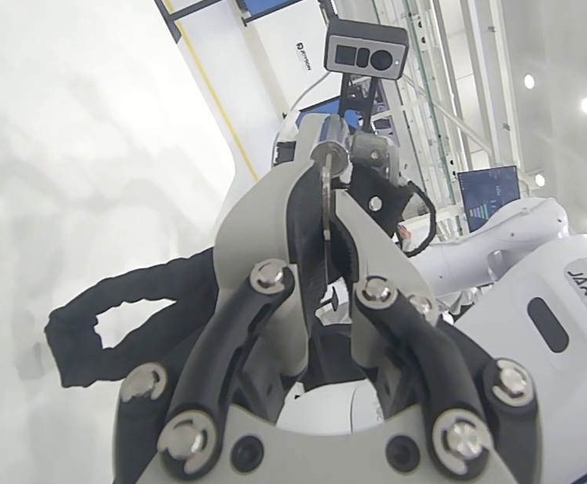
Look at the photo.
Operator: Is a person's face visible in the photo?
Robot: No, none is visible.
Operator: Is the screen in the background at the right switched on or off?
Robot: Switched on
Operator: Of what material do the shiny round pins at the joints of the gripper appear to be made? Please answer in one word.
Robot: Metal
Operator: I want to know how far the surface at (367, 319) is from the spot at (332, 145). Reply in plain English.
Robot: Around 4.1 inches, point to point.
